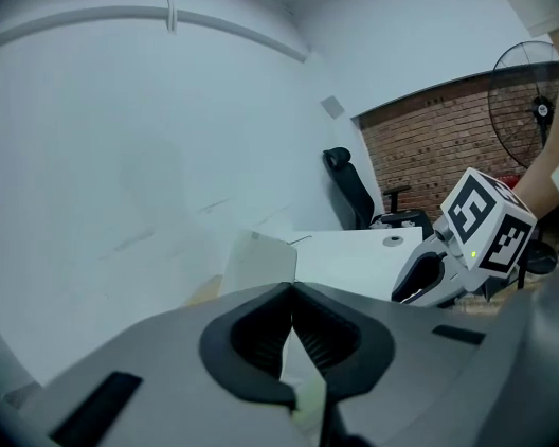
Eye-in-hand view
pixel (190, 207) distance from lens (inches) = 22.7
more remote of pixel (204, 102) and pixel (285, 104) = pixel (285, 104)
dist pixel (190, 207) to pixel (204, 102) (inches) = 19.7
farther object (pixel (403, 186) | pixel (275, 124)) = pixel (403, 186)
pixel (166, 275) depth (inches) = 20.1
3D distance between pixel (285, 104) and pixel (275, 124) (inches) = 9.2
